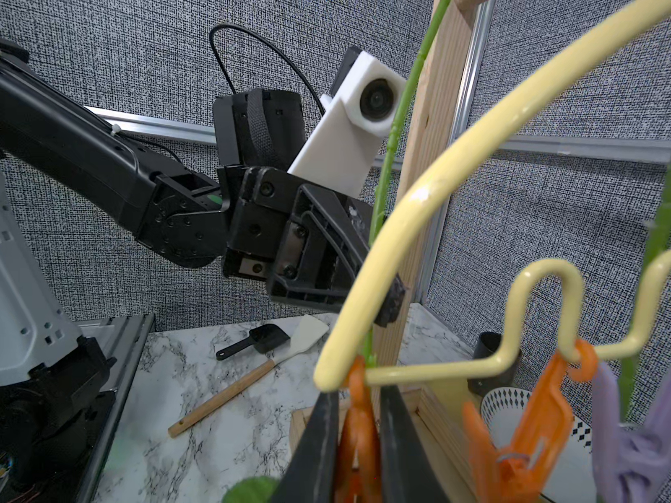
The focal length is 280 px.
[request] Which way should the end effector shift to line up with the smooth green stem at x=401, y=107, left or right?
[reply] right
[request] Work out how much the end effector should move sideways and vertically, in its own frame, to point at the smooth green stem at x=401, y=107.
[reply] right 2.3 cm; up 8.2 cm
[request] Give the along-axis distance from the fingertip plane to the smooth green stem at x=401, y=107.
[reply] 11.0 cm
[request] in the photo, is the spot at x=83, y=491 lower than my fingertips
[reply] yes
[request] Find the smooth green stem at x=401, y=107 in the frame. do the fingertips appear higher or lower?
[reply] lower
